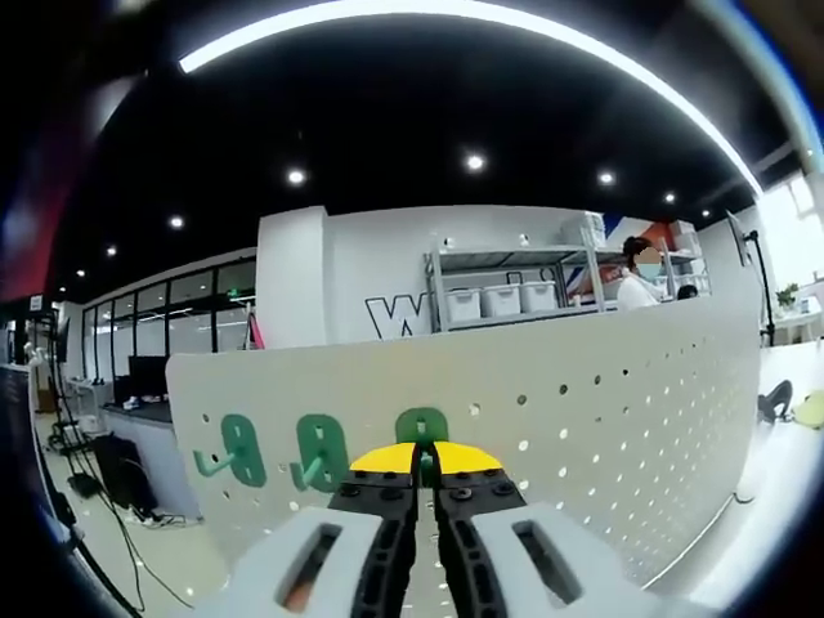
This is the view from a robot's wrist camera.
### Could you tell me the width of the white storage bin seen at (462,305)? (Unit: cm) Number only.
26

